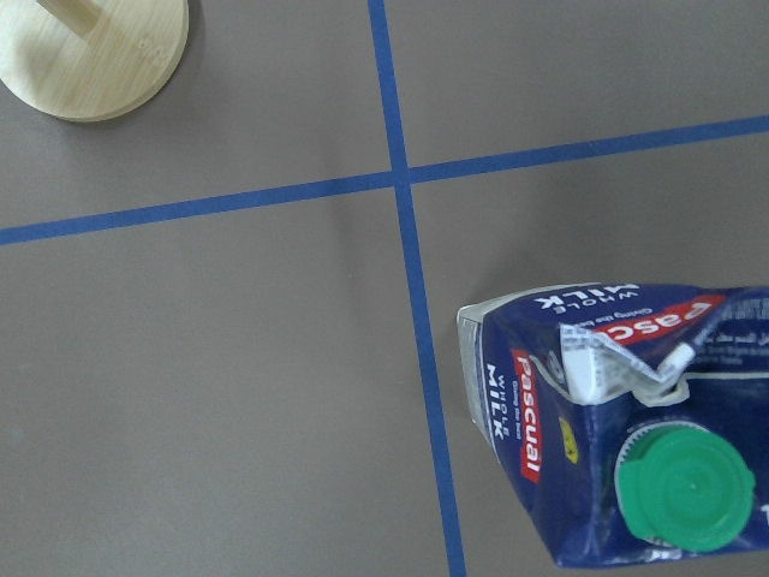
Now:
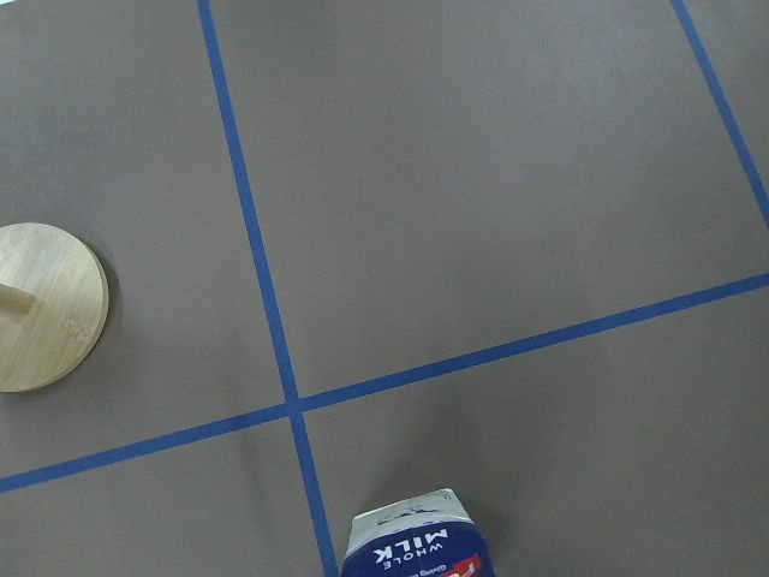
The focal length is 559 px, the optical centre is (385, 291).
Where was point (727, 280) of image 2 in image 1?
out of view
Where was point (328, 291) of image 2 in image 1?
[456, 41]
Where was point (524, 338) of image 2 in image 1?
[692, 125]
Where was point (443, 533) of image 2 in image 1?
[631, 285]
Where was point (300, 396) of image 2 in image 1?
[410, 165]
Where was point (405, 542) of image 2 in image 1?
[578, 293]
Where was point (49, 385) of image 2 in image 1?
[117, 119]
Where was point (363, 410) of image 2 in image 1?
[483, 189]
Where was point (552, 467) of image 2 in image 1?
[700, 279]
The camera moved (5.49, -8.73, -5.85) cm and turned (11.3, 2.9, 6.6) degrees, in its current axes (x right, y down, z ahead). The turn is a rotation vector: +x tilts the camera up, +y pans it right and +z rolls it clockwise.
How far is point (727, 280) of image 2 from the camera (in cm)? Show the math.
In image 1: out of view, so can't triangulate
Depth by eye ~ 43.1 cm
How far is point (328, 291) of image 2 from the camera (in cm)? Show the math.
In image 1: (456, 41)
Lens distortion: small
Corrected for the turn = (456, 41) rotated by (-11.3, -2.9, -6.6) degrees = (403, 160)
Parallax in y = 160 - 291 = -131 px
Pixels from centre = 160 - 291 = -131 px
Depth = (focal length * move down - pixels from centre * move ahead) / parallax = (559 * (-8.73) - (-131) * (-5.85)) / (-131) = (-4880.07 - 766.35) / (-131) = -5646.42 / (-131) = 43.1 cm
